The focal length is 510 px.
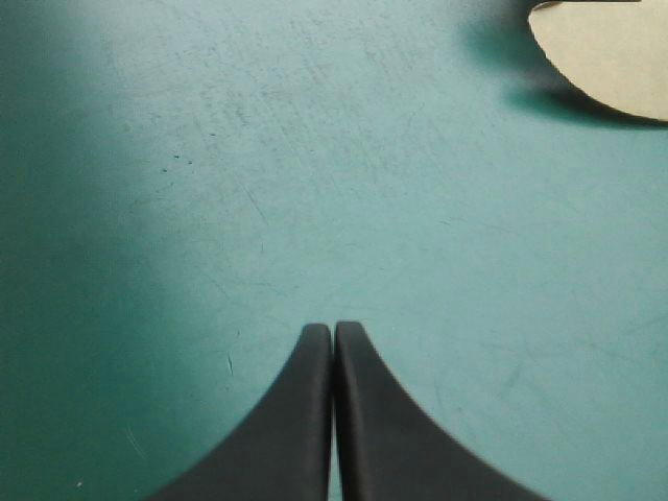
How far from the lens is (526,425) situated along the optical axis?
249mm

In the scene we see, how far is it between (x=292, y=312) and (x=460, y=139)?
0.559 ft

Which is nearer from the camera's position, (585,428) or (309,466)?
(309,466)

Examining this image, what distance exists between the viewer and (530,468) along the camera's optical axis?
238 mm

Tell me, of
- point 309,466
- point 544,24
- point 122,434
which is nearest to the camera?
point 309,466

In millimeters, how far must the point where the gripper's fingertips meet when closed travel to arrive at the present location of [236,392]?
154

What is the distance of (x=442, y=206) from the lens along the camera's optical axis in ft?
1.059

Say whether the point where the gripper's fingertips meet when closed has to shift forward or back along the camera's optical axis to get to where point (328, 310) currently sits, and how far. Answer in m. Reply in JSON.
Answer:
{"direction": "forward", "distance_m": 0.162}

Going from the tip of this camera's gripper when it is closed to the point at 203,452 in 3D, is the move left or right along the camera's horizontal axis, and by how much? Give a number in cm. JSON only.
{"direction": "left", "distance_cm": 6.0}

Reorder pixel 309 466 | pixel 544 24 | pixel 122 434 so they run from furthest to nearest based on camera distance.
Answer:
pixel 544 24 > pixel 122 434 > pixel 309 466

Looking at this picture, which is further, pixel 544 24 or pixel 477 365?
pixel 544 24

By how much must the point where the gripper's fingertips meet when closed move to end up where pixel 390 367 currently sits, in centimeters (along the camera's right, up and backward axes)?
(3.0, -4.2, -14.4)

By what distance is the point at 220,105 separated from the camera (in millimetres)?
374

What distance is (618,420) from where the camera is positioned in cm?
25.0

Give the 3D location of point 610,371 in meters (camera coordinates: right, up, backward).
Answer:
(0.142, -0.074, -0.264)

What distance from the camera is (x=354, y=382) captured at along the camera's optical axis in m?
0.089

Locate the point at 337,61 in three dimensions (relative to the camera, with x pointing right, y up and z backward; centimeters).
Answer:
(0.6, 12.8, -40.3)

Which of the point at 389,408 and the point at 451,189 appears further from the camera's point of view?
the point at 451,189

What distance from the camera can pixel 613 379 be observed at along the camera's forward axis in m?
0.261

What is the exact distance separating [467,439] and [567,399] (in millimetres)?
55

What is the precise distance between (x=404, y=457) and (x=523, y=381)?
21.8cm

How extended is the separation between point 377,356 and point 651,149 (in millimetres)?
334

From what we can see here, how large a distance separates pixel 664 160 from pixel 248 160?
0.899ft

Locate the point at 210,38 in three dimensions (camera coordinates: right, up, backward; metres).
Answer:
(-0.096, 0.150, -0.417)

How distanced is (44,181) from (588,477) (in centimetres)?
34.5

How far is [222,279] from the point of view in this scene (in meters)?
0.293

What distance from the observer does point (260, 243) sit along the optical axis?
1.007ft
